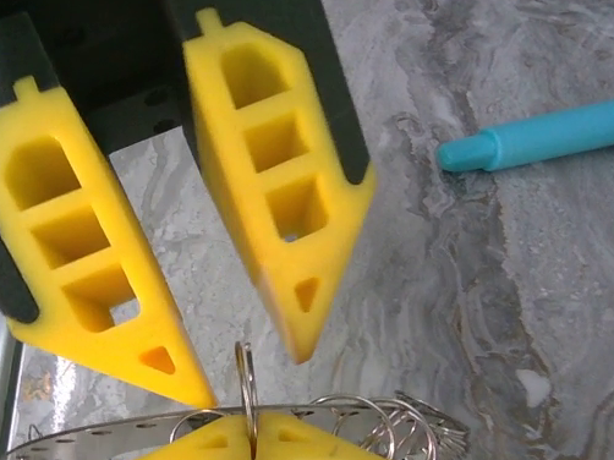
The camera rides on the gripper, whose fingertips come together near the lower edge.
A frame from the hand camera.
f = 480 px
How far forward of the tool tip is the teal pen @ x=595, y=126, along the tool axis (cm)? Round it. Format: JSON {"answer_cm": 28}
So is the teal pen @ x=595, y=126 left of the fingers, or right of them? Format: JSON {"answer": "right"}
